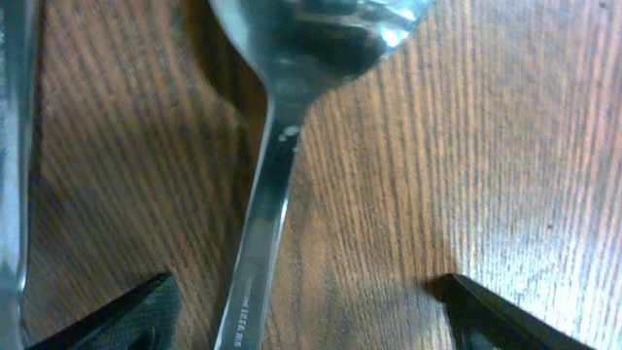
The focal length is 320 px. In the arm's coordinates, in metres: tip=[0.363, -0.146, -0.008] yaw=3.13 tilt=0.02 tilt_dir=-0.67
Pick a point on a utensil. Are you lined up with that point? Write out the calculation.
Utensil: pixel (17, 43)
Going straight down, the gripper lands at: (307, 285)
Gap right in the image ~ -0.063 m
Gap up in the image ~ 0.068 m
Image right, in the arm's axes = (cos(yaw), sin(yaw)) = (cos(3.13), sin(3.13)) = (-1.000, 0.012)
Image up, in the arm's axes = (-sin(yaw), cos(yaw)) = (-0.012, -1.000)
Move = gap right * image right + gap up * image up = -0.063 * (-1.000, 0.012) + 0.068 * (-0.012, -1.000) = (0.062, -0.069) m
New position = tip + move = (0.363, -0.146) + (0.062, -0.069) = (0.425, -0.215) m
Distance to move = sqrt(0.062**2 + (-0.069)**2) = 0.093 m
Lined up (within 0.02 m)? 0.093 >= 0.02, so no
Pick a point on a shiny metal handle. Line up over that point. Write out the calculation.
Shiny metal handle: pixel (243, 322)
Going straight down, the gripper lands at: (307, 285)
Gap right in the image ~ -0.020 m
Gap up in the image ~ -0.012 m
Image right, in the arm's axes = (cos(yaw), sin(yaw)) = (cos(3.13), sin(3.13)) = (-1.000, 0.012)
Image up, in the arm's axes = (-sin(yaw), cos(yaw)) = (-0.012, -1.000)
Move = gap right * image right + gap up * image up = -0.020 * (-1.000, 0.012) + (-0.012) * (-0.012, -1.000) = (0.020, 0.012) m
New position = tip + move = (0.363, -0.146) + (0.020, 0.012) = (0.383, -0.134) m
Distance to move = sqrt(0.020**2 + 0.012**2) = 0.023 m
Lined up before moving (within 0.02 m)? 0.023 >= 0.02, so no
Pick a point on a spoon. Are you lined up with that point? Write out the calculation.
Spoon: pixel (309, 43)
Going straight down, the gripper lands at: (307, 285)
Gap right in the image ~ 0.000 m
Gap up in the image ~ 0.069 m
Image right, in the arm's axes = (cos(yaw), sin(yaw)) = (cos(3.13), sin(3.13)) = (-1.000, 0.012)
Image up, in the arm's axes = (-sin(yaw), cos(yaw)) = (-0.012, -1.000)
Move = gap right * image right + gap up * image up = 0.000 * (-1.000, 0.012) + 0.069 * (-0.012, -1.000) = (-0.001, -0.069) m
New position = tip + move = (0.363, -0.146) + (-0.001, -0.069) = (0.362, -0.215) m
Distance to move = sqrt((-0.001)**2 + (-0.069)**2) = 0.069 m
Lined up (within 0.02 m)? 0.069 >= 0.02, so no
